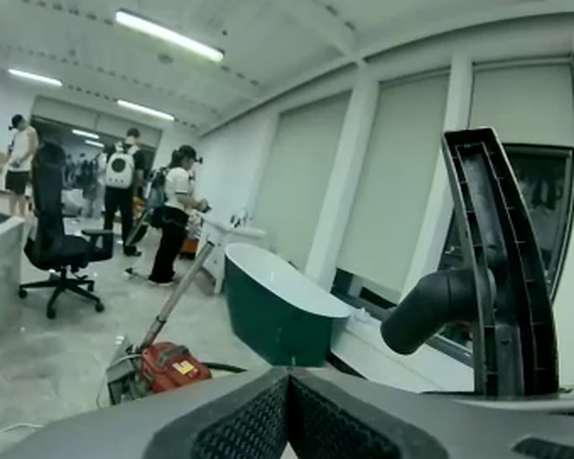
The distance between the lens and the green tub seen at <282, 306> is 1.61m.
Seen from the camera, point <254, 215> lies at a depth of 3.61m.
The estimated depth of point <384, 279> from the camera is 1.91m.
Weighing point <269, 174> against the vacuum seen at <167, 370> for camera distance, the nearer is the vacuum seen at <167, 370>.
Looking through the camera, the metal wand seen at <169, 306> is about 0.81m away.
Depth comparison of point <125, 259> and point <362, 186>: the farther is point <125, 259>.
